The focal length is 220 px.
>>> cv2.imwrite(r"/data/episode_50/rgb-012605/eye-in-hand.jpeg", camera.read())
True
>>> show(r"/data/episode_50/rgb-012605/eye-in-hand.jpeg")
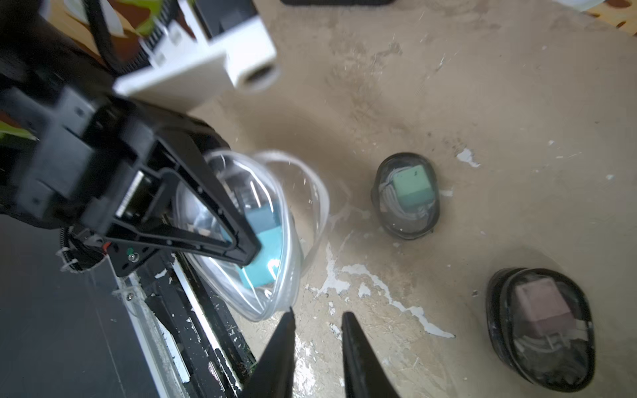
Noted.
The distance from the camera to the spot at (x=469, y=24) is 39.2cm.
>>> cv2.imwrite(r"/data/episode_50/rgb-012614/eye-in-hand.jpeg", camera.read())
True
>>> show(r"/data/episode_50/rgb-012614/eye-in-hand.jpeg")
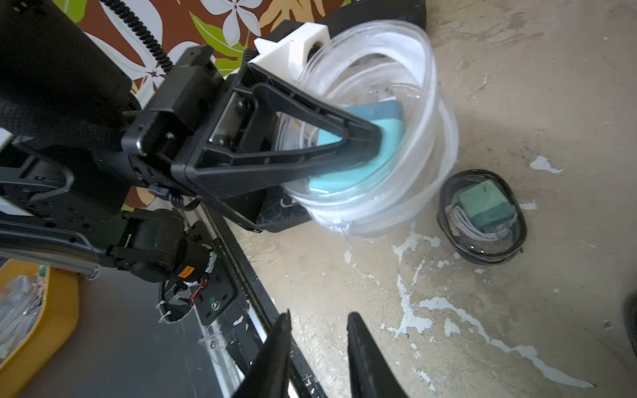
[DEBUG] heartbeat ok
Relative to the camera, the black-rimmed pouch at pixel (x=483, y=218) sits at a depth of 25.8cm.
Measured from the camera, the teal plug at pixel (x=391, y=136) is 9.7cm away.
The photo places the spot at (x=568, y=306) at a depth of 22.0cm.
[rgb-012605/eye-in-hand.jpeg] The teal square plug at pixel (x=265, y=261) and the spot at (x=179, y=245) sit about 5.2cm from each other.
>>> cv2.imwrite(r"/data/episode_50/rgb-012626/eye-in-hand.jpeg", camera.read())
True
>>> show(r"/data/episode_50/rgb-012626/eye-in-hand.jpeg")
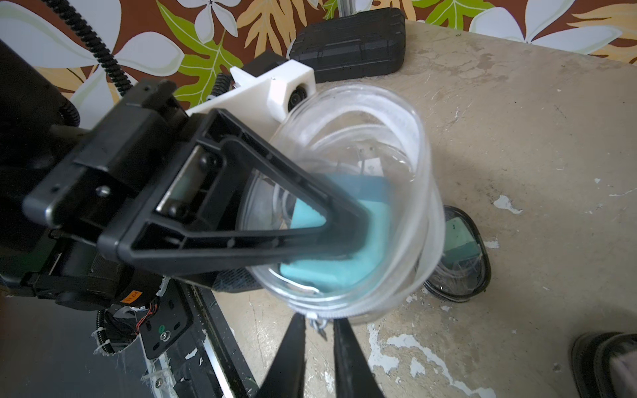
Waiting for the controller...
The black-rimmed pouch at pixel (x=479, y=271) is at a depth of 24.5cm.
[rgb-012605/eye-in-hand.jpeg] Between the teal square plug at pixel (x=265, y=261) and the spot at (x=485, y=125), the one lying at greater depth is the spot at (x=485, y=125).
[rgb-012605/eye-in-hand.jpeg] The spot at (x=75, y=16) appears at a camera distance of 39.8cm.
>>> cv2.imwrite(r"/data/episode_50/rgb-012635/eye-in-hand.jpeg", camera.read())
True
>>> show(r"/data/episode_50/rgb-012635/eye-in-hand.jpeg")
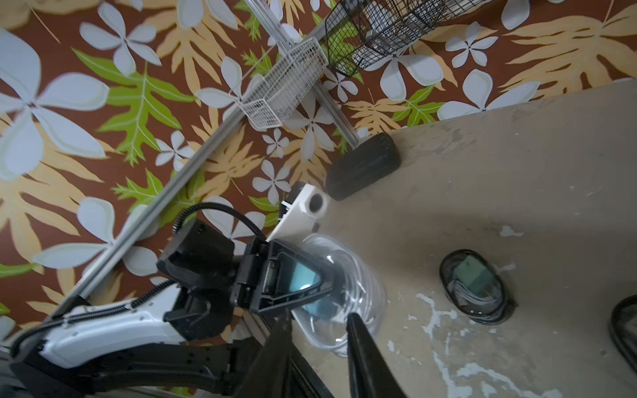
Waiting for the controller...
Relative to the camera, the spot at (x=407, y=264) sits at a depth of 47.0cm.
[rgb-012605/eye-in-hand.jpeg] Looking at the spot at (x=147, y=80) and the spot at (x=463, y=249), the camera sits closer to the spot at (x=147, y=80).
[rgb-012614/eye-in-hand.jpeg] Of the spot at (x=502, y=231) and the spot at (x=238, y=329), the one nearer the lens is the spot at (x=502, y=231).
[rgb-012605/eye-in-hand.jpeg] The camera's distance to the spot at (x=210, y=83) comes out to 13.8cm.
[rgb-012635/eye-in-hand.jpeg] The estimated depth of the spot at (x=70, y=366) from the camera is 31.5cm.
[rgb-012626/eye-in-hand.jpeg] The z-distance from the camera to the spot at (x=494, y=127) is 35.9cm.
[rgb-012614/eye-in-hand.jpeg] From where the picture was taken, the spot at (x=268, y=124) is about 12.2cm away.
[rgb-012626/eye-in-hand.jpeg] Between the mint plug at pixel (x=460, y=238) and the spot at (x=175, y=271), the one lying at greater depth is the mint plug at pixel (x=460, y=238).
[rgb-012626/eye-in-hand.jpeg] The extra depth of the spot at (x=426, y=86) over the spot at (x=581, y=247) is 18.4cm.
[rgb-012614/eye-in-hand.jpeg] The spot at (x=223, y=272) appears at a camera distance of 39.2cm.
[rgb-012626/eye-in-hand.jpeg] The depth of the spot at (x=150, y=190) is 8.1cm.
